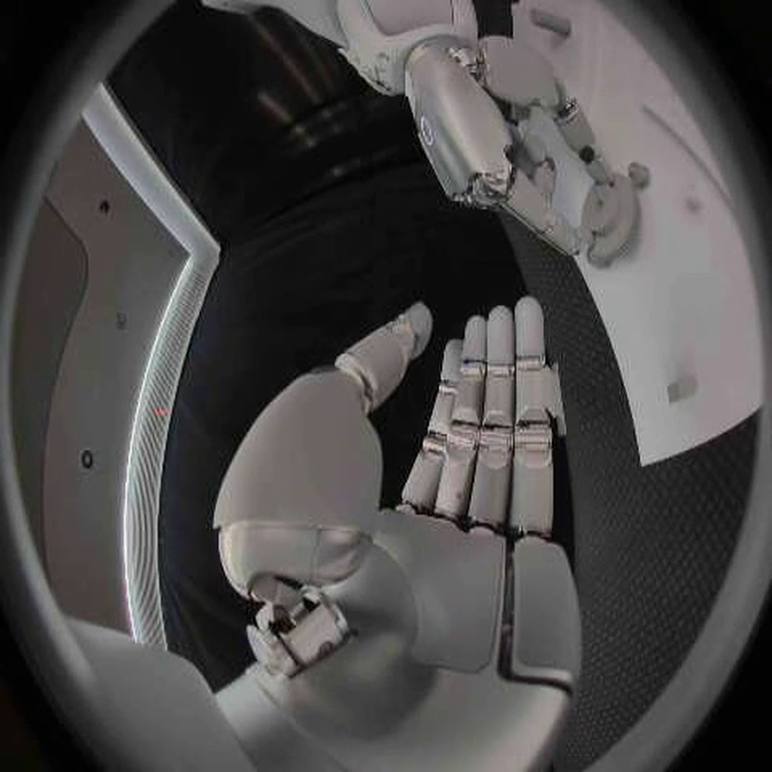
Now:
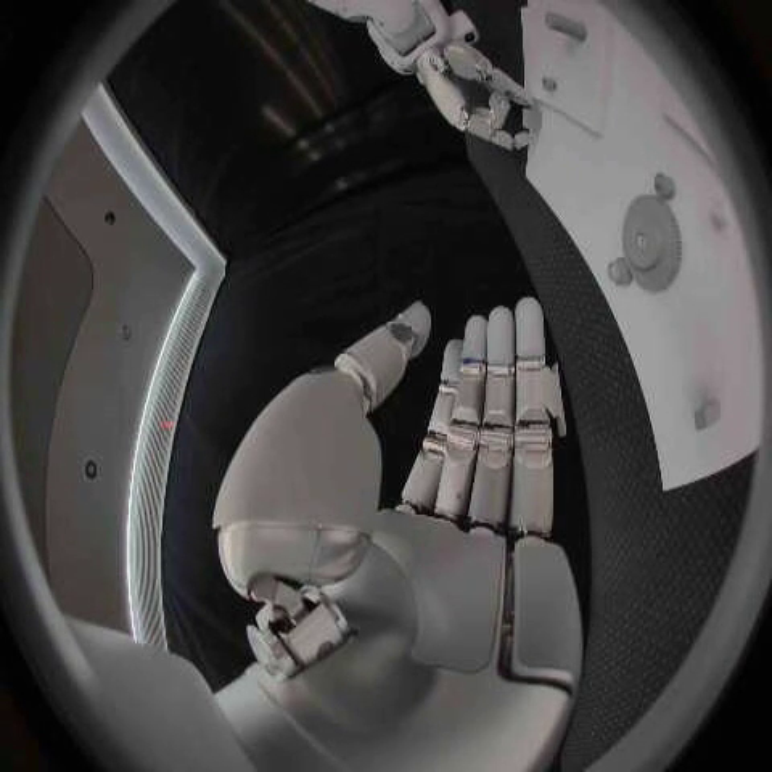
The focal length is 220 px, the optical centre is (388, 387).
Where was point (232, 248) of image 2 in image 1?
[227, 234]
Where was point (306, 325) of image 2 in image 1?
[301, 309]
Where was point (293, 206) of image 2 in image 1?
[288, 192]
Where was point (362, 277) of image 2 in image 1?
[357, 262]
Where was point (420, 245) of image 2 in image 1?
[414, 231]
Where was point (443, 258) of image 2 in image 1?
[436, 244]
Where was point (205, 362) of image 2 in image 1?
[199, 349]
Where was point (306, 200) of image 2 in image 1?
[301, 186]
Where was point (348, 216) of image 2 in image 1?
[343, 202]
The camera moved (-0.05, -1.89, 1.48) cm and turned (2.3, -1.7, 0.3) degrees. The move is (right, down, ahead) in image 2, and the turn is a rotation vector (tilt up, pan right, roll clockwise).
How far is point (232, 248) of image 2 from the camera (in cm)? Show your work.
Match in image 1: (227, 234)
Lens distortion: too large to triangulate
Depth by eye ≈ 126.4 cm
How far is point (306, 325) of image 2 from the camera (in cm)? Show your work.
Match in image 1: (301, 309)
Lens distortion: too large to triangulate
Depth by eye ≈ 90.6 cm
